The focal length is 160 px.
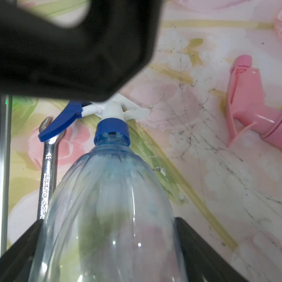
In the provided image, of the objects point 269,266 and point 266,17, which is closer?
point 269,266

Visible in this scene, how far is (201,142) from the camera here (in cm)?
17.4

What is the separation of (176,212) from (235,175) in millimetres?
64

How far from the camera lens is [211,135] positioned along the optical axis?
0.177m

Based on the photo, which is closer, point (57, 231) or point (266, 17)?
point (57, 231)

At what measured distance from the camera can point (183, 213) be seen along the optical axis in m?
0.154

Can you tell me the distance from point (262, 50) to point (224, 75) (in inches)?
2.14

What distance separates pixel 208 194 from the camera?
16.2cm

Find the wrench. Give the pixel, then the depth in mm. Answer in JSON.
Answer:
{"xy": [46, 180], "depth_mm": 140}

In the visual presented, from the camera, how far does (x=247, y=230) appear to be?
0.159 metres

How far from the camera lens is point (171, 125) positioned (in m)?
0.174

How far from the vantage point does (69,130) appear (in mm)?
157

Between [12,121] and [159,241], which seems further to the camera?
[12,121]

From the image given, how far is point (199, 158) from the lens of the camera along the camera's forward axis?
0.554ft

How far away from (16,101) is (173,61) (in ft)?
0.623

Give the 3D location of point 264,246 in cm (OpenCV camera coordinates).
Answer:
(9.8, 8.1, 15.7)

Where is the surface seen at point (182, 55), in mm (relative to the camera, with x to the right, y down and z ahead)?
(45, -93, 198)

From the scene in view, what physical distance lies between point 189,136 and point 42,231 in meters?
0.148
